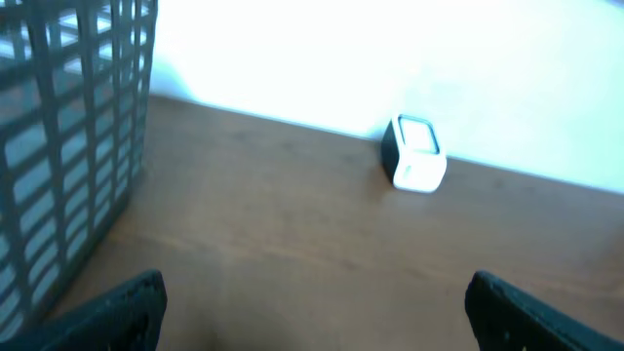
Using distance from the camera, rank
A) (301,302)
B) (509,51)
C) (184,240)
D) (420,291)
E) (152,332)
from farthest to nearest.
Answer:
1. (509,51)
2. (420,291)
3. (184,240)
4. (301,302)
5. (152,332)

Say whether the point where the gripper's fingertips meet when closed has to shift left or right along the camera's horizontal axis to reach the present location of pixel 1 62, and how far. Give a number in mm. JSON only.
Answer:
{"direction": "left", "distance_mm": 127}

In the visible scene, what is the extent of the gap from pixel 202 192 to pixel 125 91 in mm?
176

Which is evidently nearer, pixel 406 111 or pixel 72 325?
pixel 72 325

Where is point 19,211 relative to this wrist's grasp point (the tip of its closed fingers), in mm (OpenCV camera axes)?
(-150, -16, 66)

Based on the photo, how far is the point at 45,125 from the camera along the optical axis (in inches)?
6.34

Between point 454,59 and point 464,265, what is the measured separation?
14.59 inches

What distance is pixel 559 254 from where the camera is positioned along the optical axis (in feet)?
1.62

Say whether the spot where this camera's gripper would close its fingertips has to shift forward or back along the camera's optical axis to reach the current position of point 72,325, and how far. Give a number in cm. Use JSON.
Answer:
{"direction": "back", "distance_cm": 3.1}

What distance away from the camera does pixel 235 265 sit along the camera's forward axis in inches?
12.74

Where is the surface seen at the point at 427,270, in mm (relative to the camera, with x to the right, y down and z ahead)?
(140, 117, 391)

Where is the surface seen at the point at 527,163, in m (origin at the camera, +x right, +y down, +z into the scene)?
(0.493, -0.030, 0.726)

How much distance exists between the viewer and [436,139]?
1.792ft

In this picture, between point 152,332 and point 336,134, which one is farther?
point 336,134

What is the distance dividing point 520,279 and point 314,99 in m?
0.43

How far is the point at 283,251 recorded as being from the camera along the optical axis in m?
0.36

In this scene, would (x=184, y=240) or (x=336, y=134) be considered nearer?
(x=184, y=240)

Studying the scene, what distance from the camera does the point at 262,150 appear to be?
0.52 m

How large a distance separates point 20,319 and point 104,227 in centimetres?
11.0

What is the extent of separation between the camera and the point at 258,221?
1.257 ft

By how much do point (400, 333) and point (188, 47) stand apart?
1.720 feet

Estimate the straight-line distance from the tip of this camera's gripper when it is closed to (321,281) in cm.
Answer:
25.4

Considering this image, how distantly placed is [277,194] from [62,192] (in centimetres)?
26.1

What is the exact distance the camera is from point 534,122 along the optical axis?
662mm

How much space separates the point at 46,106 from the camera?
0.518 ft

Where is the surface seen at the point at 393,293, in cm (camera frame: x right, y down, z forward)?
(8.7, 12.9, 34.7)

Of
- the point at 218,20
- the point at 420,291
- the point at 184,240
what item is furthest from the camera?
the point at 218,20
